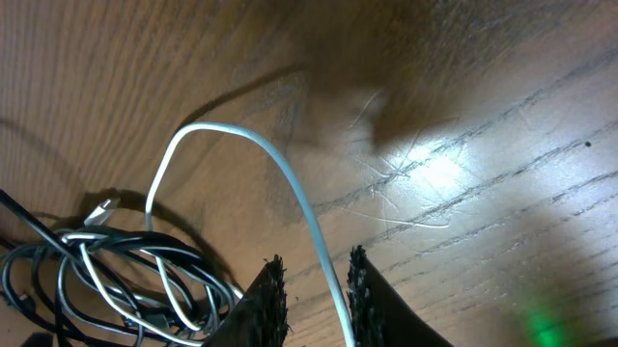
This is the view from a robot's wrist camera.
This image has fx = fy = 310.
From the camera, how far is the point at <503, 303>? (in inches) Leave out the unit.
5.4
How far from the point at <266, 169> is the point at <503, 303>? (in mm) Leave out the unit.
120
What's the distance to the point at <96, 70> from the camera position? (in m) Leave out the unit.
0.137
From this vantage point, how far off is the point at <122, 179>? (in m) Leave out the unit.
0.172
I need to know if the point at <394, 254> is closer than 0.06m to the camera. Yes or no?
no
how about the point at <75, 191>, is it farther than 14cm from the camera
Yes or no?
yes
